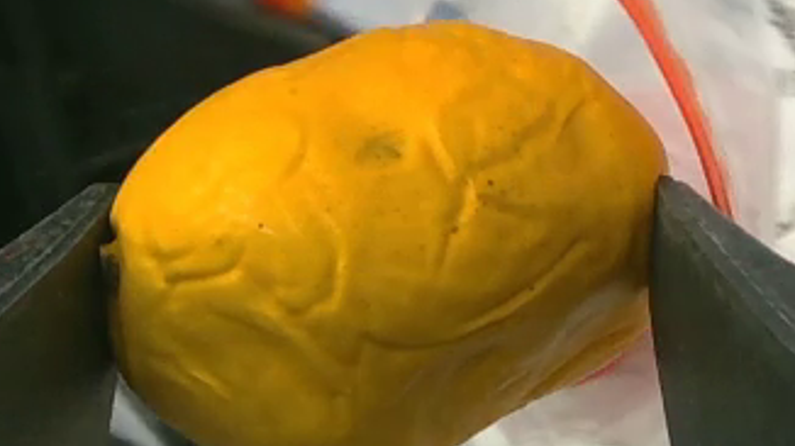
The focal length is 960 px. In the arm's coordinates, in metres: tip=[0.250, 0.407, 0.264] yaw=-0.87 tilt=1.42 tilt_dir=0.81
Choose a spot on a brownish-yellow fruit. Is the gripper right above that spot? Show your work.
Brownish-yellow fruit: at (388, 237)
Where the gripper would land: (396, 209)
Error right in the image ~ 0.018 m
Error up in the image ~ -0.017 m
Image right, in the arm's axes = (cos(yaw), sin(yaw)) = (cos(-0.87), sin(-0.87)) = (0.645, -0.764)
Image up, in the arm's axes = (-sin(yaw), cos(yaw)) = (0.764, 0.645)
Move = error right * image right + error up * image up = 0.018 * (0.645, -0.764) + (-0.017) * (0.764, 0.645) = (-0.001, -0.025) m
Target = tip + move = (0.250, 0.407) + (-0.001, -0.025) = (0.249, 0.382) m
Length of the move = sqrt((-0.001)**2 + (-0.025)**2) = 0.025 m
Lined up (within 0.02 m)? 0.025 >= 0.02, so no
